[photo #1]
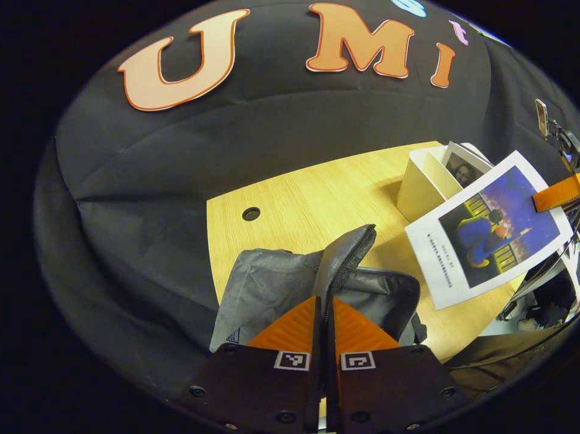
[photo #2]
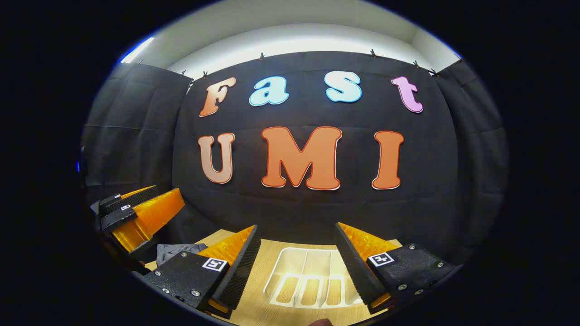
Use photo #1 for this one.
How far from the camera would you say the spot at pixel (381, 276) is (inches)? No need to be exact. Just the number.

14

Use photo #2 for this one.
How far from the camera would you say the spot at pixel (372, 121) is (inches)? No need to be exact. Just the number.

22

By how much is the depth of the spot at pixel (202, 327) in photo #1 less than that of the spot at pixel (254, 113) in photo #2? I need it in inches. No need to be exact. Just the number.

7

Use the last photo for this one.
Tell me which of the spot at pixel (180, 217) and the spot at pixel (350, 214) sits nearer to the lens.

spot at pixel (350, 214)

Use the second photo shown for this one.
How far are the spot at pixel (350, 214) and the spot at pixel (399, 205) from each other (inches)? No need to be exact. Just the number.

11

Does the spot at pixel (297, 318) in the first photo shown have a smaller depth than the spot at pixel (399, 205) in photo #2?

Yes.

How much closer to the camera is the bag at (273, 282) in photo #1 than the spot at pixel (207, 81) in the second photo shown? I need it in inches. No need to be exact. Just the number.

14

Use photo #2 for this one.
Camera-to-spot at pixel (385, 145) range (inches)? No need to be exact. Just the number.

22

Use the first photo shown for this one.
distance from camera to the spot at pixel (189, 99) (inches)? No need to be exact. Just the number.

14

